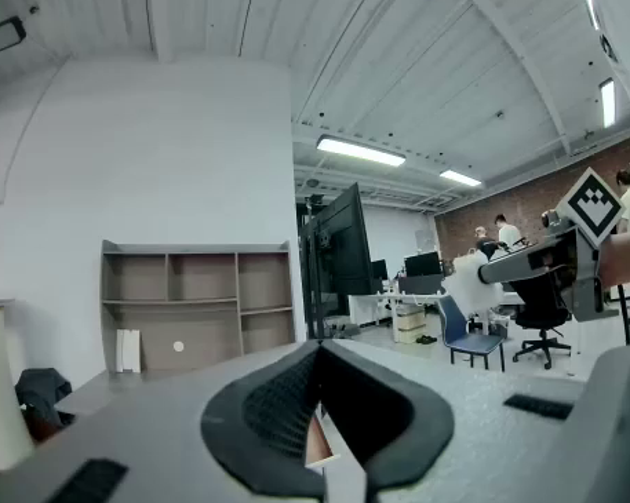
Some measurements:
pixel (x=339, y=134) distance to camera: 2.52 m
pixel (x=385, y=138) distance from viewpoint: 2.65 m
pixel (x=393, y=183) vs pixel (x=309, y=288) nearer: pixel (x=309, y=288)
